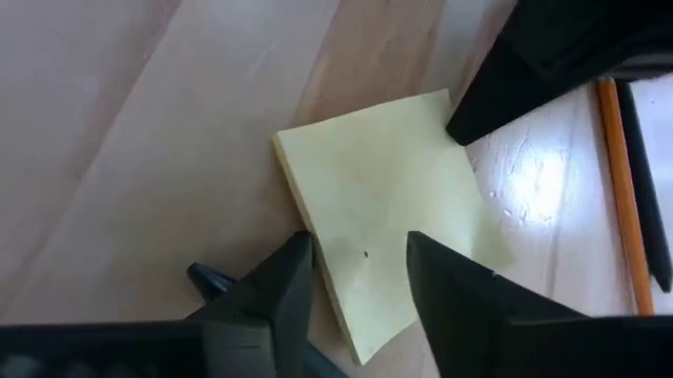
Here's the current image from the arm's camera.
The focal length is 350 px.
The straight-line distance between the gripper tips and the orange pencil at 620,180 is 16.9 centimetres.
